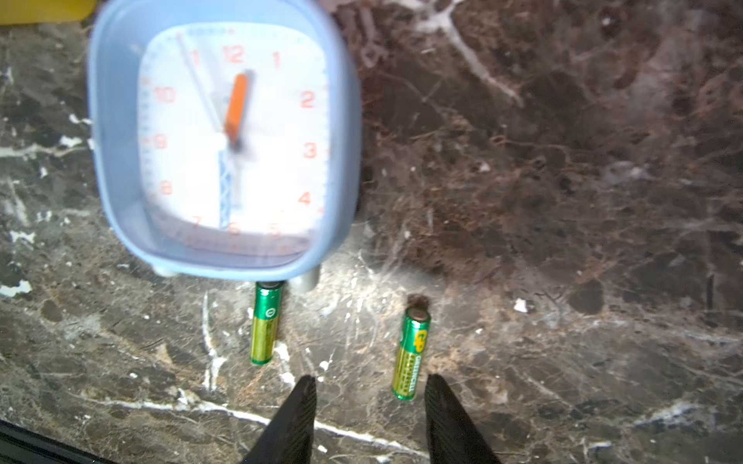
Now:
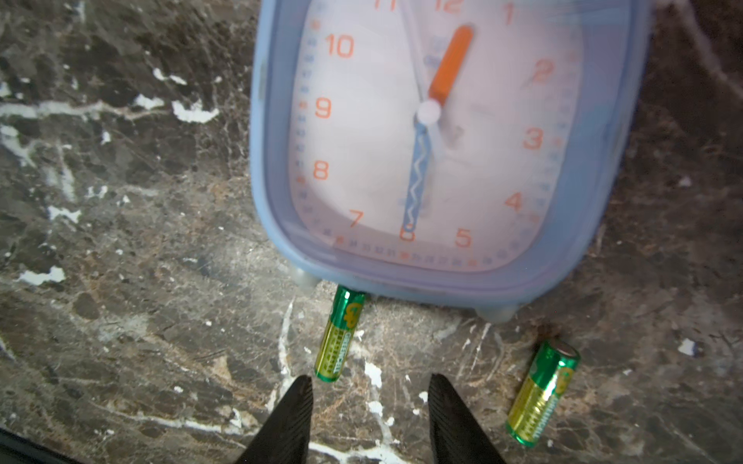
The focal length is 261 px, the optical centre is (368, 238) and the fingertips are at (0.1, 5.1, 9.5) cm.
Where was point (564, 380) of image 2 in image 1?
[421, 340]
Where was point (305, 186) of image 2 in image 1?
[158, 201]
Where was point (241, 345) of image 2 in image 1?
[175, 334]
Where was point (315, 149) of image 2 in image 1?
[159, 172]
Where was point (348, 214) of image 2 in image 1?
[190, 219]
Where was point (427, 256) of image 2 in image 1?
[251, 246]
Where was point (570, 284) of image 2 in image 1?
[417, 259]
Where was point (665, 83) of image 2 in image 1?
[450, 89]
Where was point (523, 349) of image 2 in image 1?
[392, 318]
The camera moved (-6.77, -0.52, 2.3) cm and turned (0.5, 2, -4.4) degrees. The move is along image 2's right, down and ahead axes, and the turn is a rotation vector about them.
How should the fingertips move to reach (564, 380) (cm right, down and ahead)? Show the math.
Same point in image 1: (421, 340)
Lens distortion: small
Without the rotation = (421, 340) rotated by (-0.5, -2, 4.4) degrees = (404, 345)
Disparity in x = 404 - 564 = -160 px
Pixels from centre = 404 - 368 = 36 px
Depth = (focal length * move right - pixels from centre * move ahead) / disparity = (261 * (-6.77) - 36 * 2.3) / (-160) = (-1766.97 - 82.8) / (-160) = -1849.77 / (-160) = 11.6 cm
Right of the camera ~ 8.8 cm
Down from the camera ~ 5.9 cm
Offset = (right, down, depth) - fingertips = (8.8, 5.9, 11.6) - (0.1, 5.1, 9.5) = (8.7, 0.8, 2.1) cm
If I closed now, would that point be between the fingertips? no
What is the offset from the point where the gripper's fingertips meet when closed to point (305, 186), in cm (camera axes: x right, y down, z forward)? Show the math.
Same point in image 1: (158, 201)
Lens distortion: small
Without the rotation = (158, 201) rotated by (-0.5, -2, 4.4) degrees = (146, 185)
Disparity in x = 146 - 305 = -159 px
Pixels from centre = 146 - 368 = -222 px
Depth = (focal length * move right - pixels from centre * move ahead) / disparity = (261 * (-6.77) - (-222) * 2.3) / (-159) = (-1766.97 - (-510.6)) / (-159) = -1256.37 / (-159) = 7.9 cm
Right of the camera = (x - centre x) * depth / focal length = (305 - 368) * 7.9 / 261 = -1.9 cm
Down from the camera = (y - centre y) * depth / focal length = (186 - 238) * 7.9 / 261 = -1.6 cm
Offset = (right, down, depth) - fingertips = (-1.9, -1.6, 7.9) - (0.1, 5.1, 9.5) = (-2.0, -6.7, -1.6) cm
If I closed now, would that point be between the fingertips? no
